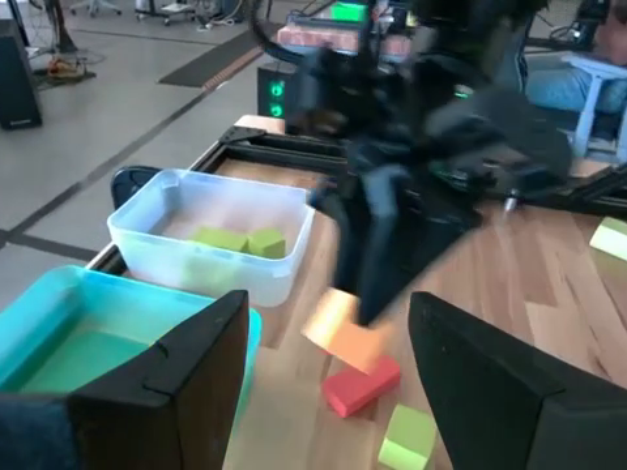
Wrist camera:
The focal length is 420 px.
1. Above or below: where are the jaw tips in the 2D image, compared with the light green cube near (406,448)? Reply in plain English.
In the 2D image, the jaw tips are above the light green cube near (406,448).
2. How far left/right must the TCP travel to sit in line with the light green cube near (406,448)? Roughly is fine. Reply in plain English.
About 60 millimeters right.
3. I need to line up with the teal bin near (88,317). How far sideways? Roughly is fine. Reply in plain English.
It's 200 millimeters left.
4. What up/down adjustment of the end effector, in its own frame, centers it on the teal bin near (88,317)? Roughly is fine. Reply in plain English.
A correction of 141 millimeters down.
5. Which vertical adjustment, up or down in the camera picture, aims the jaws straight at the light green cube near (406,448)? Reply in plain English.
It's down.
